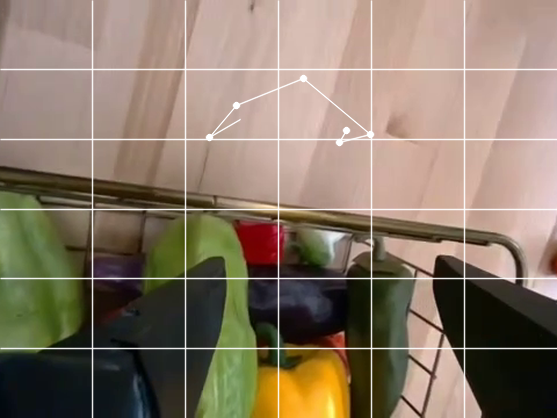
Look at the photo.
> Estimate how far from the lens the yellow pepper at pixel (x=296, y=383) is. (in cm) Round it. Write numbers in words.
nineteen centimetres
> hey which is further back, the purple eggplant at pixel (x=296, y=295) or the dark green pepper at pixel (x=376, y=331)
the purple eggplant
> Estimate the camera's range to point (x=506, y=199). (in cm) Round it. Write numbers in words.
thirty centimetres
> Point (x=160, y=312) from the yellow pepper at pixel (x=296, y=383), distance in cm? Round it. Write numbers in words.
fourteen centimetres
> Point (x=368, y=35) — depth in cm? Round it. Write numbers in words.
twenty-five centimetres
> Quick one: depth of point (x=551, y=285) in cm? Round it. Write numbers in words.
thirty-four centimetres
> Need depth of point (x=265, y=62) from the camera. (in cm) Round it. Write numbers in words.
twenty-four centimetres
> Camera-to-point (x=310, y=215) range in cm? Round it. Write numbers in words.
thirteen centimetres
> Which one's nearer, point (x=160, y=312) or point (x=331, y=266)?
point (x=160, y=312)
